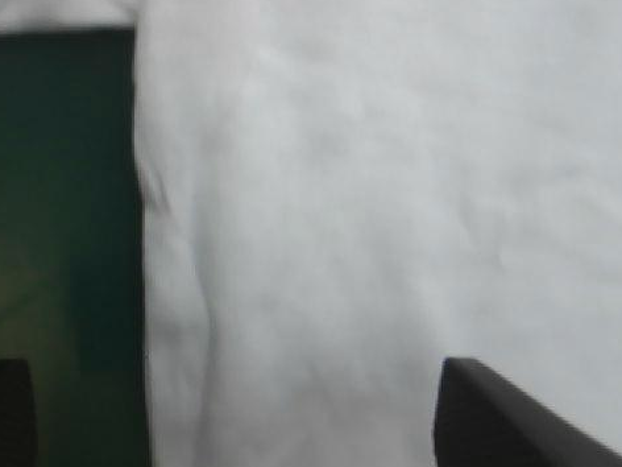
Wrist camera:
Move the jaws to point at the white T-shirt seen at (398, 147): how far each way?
Right: 1.4 inches / up: 1.5 inches
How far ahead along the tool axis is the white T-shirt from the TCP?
1.7 inches
